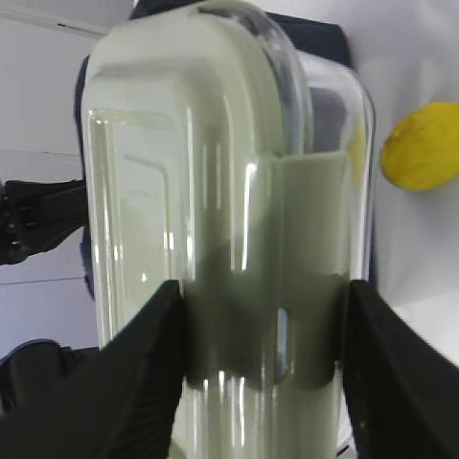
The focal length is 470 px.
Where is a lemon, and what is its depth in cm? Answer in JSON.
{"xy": [434, 143], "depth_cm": 28.5}
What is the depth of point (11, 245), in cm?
36.0
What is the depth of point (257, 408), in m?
0.099
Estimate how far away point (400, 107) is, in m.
0.350
